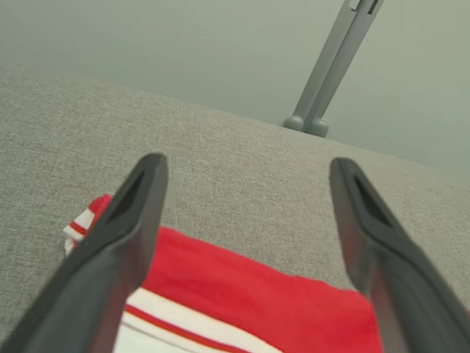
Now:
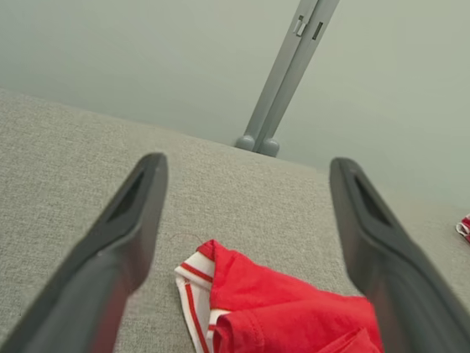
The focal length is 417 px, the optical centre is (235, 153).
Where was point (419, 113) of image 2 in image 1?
out of view
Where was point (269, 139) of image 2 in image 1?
[318, 120]
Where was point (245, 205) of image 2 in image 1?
[313, 192]
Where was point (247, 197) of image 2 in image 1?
[313, 184]
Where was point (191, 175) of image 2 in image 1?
[254, 159]
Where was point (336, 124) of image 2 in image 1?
[391, 104]
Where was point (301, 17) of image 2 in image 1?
out of view
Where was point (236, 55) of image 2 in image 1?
[287, 31]
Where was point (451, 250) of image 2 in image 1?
out of view
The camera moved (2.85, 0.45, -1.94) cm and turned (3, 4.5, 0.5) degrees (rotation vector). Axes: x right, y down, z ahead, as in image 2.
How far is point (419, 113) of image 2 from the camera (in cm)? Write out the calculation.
Same point in image 1: out of view, so can't triangulate
Estimated depth ~ 83.0 cm
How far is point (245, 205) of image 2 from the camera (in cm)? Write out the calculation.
Same point in image 1: (313, 192)
Lens distortion: small
Without the rotation = (313, 192) rotated by (-3, -4.5, -0.5) degrees = (280, 213)
Disparity in x = 280 - 245 = 35 px
Pixels from centre = 280 - 235 = 45 px
Depth = (focal length * move right - pixels from centre * move ahead) / disparity = (417 * 2.85 - 45 * (-1.94)) / 35 = (1188.45 - (-87.3)) / 35 = 1275.75 / 35 = 36.5 cm
